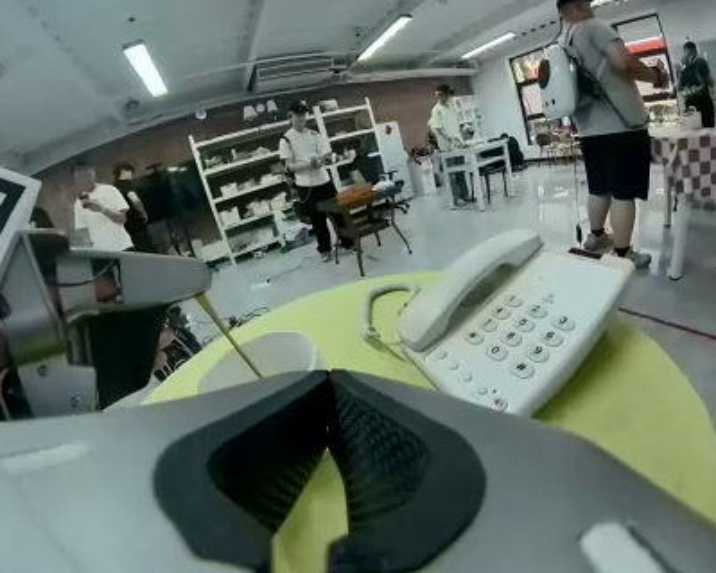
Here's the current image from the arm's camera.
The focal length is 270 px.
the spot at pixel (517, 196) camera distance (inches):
116.0
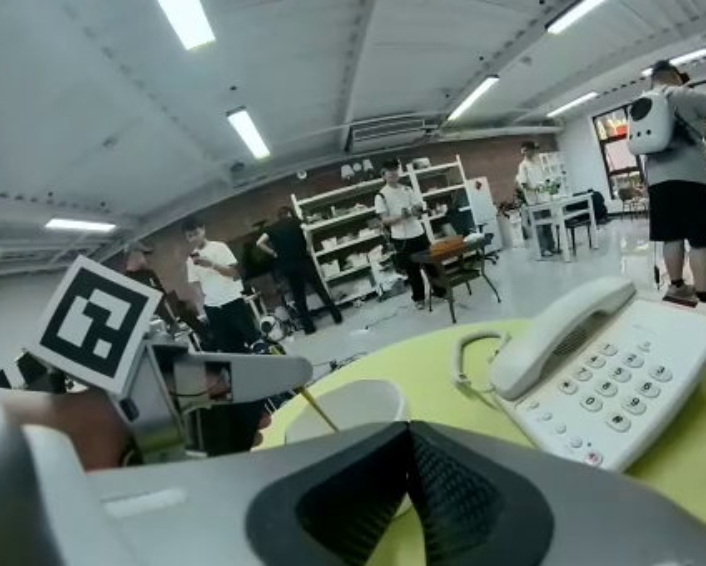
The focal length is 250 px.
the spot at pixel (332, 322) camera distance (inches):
131.1
